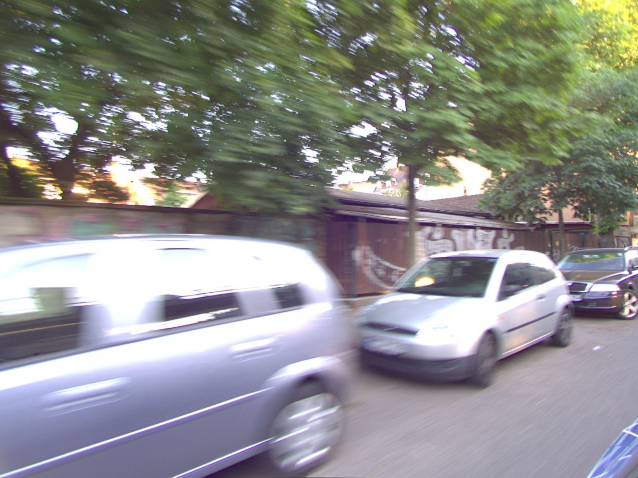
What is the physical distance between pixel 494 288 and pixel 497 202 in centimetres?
1326

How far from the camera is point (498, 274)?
4.86m

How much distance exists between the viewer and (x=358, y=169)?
285 inches

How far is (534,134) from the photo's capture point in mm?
8231

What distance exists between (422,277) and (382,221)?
431 centimetres

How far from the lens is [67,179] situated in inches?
286

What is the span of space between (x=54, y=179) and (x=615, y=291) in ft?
35.5

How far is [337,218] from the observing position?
946 cm

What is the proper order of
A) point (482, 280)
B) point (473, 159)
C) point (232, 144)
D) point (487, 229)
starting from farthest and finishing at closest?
point (487, 229) → point (473, 159) → point (482, 280) → point (232, 144)

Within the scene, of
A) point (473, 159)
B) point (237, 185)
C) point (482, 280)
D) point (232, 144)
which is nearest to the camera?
point (232, 144)

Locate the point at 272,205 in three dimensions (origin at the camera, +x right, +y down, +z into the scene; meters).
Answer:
(-0.70, -0.49, 5.90)

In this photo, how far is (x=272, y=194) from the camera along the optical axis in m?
5.89

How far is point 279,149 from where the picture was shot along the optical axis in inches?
225

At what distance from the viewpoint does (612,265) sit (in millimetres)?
8687

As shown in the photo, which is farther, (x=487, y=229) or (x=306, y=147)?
(x=487, y=229)

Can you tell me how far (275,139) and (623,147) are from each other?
1443 cm

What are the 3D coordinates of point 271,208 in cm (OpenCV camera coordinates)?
(-85, -53, 698)

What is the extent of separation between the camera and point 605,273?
324 inches

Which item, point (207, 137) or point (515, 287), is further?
point (207, 137)

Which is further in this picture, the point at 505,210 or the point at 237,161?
the point at 505,210

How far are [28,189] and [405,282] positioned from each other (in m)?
7.35

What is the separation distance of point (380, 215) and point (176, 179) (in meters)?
5.44

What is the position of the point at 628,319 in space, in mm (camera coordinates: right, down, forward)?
(6074, 1512, 7817)
